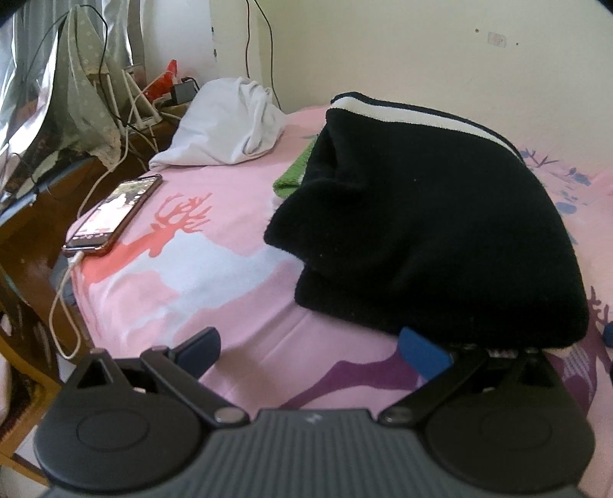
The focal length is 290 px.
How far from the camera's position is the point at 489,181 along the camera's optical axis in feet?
0.501

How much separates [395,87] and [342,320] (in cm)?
54.6

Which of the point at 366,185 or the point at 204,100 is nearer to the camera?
the point at 366,185

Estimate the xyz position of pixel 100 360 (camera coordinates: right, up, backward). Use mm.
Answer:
(-73, -33, -73)

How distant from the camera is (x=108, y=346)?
6.27 inches

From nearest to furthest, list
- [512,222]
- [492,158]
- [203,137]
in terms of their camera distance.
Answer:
[512,222] → [492,158] → [203,137]

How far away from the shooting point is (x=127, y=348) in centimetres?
15.1

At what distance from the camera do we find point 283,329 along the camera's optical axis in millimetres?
162

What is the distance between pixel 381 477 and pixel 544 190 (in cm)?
20.8

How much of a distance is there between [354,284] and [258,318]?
63 mm

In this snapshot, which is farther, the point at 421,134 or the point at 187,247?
the point at 187,247

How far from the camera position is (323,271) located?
148mm

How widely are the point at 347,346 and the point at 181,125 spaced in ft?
1.415

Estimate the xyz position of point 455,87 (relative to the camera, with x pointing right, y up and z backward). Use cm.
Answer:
(27.4, 34.1, -42.4)

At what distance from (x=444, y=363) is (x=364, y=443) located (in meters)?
0.066

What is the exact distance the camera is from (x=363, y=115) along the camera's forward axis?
200mm

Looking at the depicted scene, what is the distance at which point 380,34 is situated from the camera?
1.422ft

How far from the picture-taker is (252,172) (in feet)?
1.076

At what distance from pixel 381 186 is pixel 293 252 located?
73mm

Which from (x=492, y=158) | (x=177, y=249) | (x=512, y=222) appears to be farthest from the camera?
(x=177, y=249)

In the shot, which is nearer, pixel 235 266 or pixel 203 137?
pixel 235 266

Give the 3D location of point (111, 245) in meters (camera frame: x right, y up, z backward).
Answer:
(-0.211, 0.018, -0.242)

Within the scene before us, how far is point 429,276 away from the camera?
131 mm
